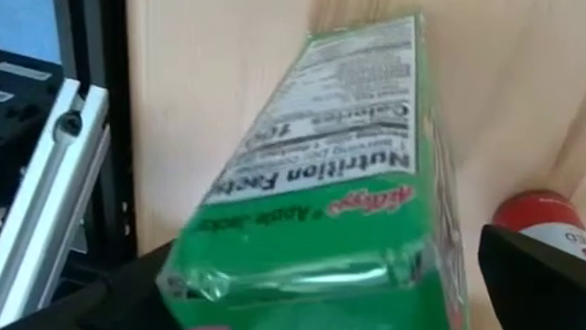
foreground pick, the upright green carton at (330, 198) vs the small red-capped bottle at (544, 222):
the upright green carton
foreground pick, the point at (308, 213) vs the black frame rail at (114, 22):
the point at (308, 213)
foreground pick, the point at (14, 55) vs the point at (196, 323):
the point at (196, 323)
